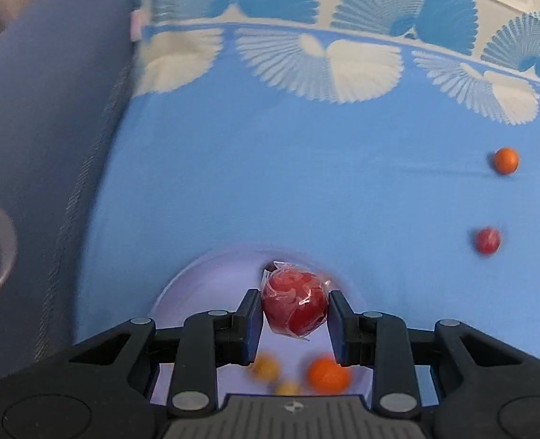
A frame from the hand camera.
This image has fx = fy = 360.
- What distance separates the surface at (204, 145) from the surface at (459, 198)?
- About 32.0cm.
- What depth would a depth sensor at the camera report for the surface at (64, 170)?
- About 30.6cm from the camera.
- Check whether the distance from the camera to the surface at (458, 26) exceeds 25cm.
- yep
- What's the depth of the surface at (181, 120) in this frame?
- 43.9cm from the camera.
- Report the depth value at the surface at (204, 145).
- About 41.8cm.
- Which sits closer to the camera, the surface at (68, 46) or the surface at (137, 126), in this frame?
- It's the surface at (68, 46).
